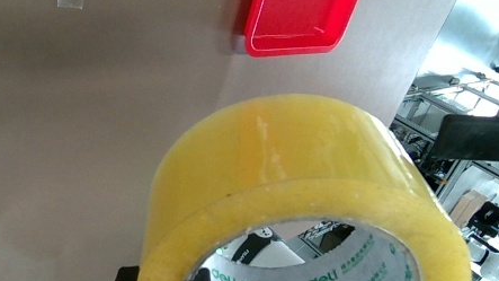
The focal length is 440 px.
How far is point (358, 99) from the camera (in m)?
1.115
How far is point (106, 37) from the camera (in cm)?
55.3
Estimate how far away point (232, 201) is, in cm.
11.7
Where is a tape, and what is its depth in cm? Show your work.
Location: (274, 160)
Edges: (146, 226), (460, 237)
Apparent size = √((460 - 146)² + (237 - 226)²) = 314 px
True size ≈ 9.4 cm
Depth = focal length × true size / apparent size = 440 × 9.4 / 314 = 13.2 cm
